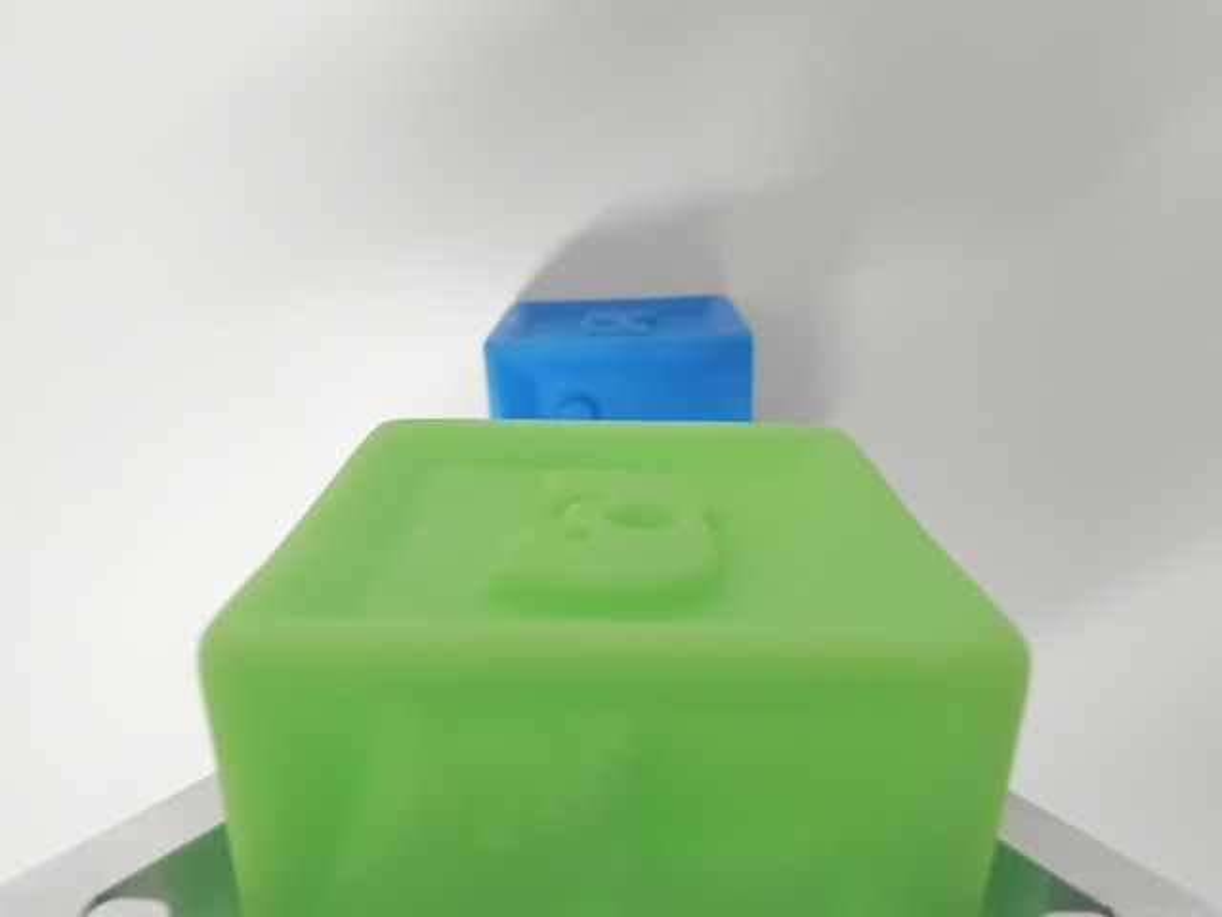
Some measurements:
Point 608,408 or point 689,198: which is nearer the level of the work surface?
point 689,198
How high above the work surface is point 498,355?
5.0 cm
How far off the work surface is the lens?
24.1 cm
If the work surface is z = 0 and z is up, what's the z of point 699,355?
5.1 cm
